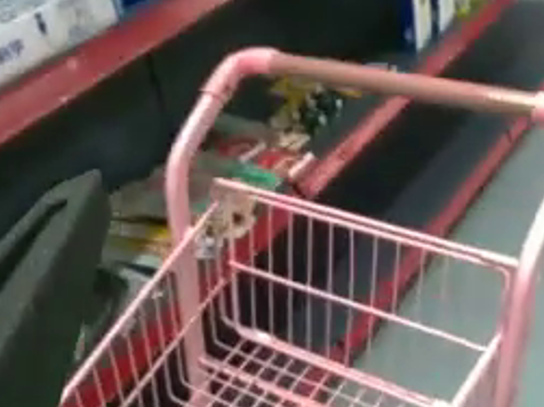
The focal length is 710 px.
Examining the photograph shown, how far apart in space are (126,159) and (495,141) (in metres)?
0.901

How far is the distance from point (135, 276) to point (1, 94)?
0.381 metres

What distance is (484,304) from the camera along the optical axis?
1639mm

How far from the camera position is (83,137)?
1.212 meters

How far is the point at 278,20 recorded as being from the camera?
1495mm

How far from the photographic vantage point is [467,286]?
1.681 metres

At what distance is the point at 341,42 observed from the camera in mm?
1622

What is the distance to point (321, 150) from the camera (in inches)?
50.73

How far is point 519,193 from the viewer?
1.843 meters

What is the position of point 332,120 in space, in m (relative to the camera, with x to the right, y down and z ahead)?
(0.108, -0.155, 1.353)

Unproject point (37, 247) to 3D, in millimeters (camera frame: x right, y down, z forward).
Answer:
(-34, 6, 106)

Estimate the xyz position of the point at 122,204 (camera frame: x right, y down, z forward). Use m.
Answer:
(-0.253, 0.003, 1.224)

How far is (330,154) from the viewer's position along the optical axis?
4.208 ft

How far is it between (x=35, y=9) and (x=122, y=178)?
0.526 m

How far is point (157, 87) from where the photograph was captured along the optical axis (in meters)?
1.304
